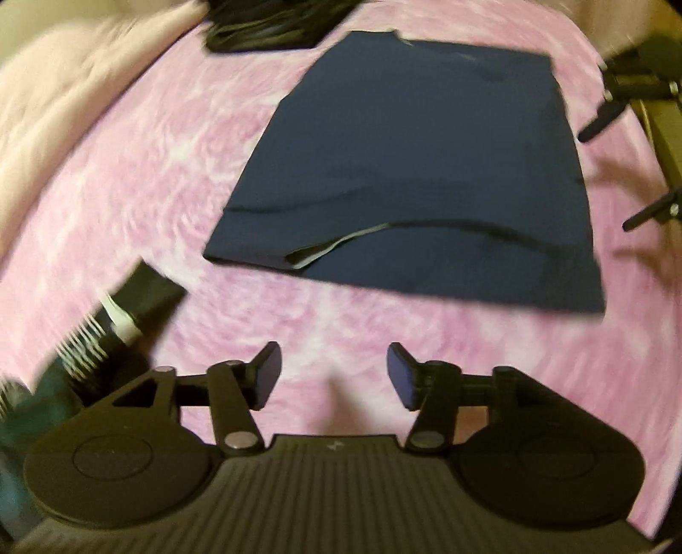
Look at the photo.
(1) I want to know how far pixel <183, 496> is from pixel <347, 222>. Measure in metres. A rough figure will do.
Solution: 0.21 m
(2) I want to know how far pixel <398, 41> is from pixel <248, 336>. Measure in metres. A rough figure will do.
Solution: 0.43 m
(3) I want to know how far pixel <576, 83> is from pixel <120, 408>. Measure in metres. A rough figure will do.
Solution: 0.50 m
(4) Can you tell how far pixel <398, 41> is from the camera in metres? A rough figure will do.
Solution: 0.36 m
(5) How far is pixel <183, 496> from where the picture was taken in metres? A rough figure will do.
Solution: 0.04 m
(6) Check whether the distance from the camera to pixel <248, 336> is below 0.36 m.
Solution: yes
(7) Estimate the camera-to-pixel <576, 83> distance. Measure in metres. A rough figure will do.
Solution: 0.26 m
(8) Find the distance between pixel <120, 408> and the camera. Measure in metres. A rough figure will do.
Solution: 0.06 m
